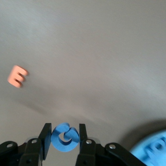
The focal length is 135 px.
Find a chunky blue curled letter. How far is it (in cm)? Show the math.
Position in the image: (65, 139)
Endpoints: (54, 129), (75, 147)
Apparent size = √((75 - 54)² + (147 - 129)²) = 28 px
Physical size ≈ 3.2 cm
Depth = focal length × physical size / apparent size = 135 × 3.2 / 28 = 15.4 cm
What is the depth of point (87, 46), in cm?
21.4
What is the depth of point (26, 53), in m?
0.217
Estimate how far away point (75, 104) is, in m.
0.230
